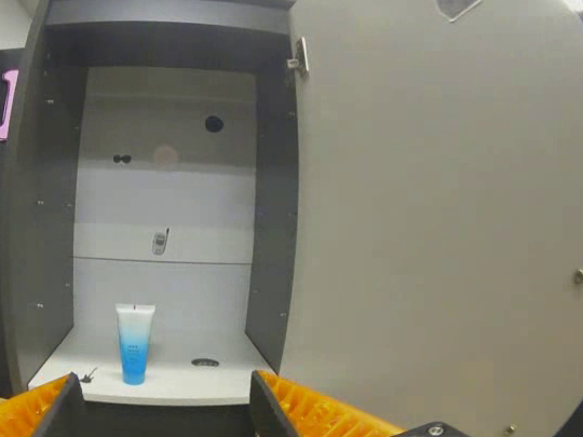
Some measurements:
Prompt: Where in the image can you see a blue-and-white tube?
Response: (134, 344)

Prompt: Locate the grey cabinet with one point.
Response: (165, 10)

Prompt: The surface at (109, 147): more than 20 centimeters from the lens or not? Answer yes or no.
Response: Yes.

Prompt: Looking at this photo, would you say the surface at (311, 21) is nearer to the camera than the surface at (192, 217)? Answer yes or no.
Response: Yes.

